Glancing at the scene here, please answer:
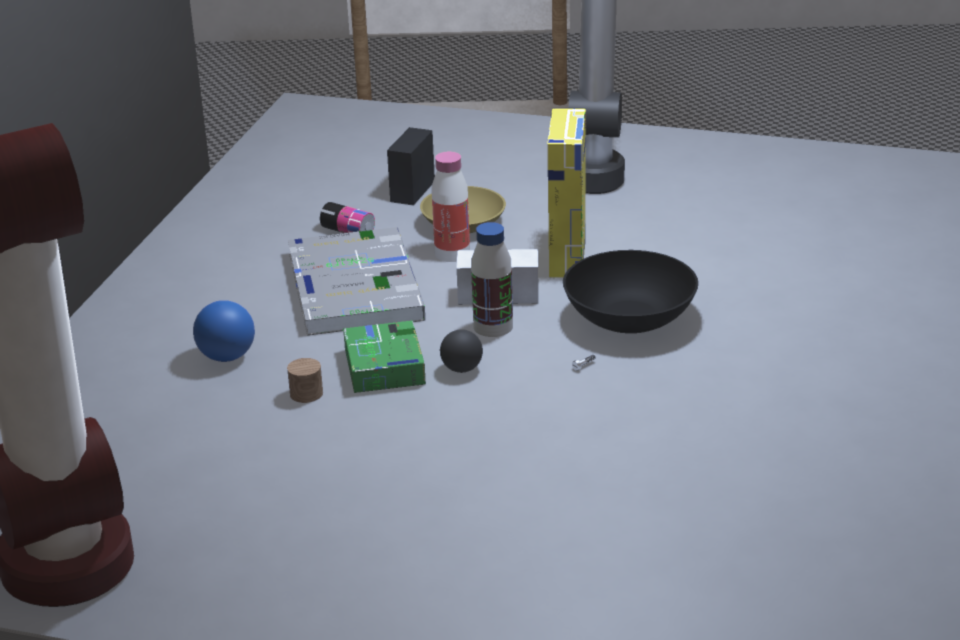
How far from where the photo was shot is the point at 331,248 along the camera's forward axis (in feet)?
6.937

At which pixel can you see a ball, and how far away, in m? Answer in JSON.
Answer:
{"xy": [223, 331], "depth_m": 1.896}

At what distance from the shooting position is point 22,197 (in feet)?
4.527

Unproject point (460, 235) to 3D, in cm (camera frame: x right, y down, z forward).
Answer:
(-2.3, -10.0, 210.3)

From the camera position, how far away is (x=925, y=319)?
1.968 metres

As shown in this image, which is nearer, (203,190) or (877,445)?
(877,445)

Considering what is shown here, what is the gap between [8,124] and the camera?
6.953 feet

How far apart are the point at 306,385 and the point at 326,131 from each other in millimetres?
686

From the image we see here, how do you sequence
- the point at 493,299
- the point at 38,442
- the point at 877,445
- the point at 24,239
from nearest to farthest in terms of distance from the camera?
1. the point at 24,239
2. the point at 38,442
3. the point at 877,445
4. the point at 493,299

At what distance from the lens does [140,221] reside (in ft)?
8.160

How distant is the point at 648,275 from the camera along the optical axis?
6.653 feet

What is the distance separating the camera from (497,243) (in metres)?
1.916

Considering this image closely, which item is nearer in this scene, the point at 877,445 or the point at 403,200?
the point at 877,445

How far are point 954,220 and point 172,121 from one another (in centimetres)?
110.0

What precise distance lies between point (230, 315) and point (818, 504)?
0.652m

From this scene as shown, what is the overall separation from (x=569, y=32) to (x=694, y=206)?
9.407 ft

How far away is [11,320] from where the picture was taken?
144.5 cm

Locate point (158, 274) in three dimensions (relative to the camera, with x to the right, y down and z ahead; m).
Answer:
(-0.382, -0.054, 2.114)
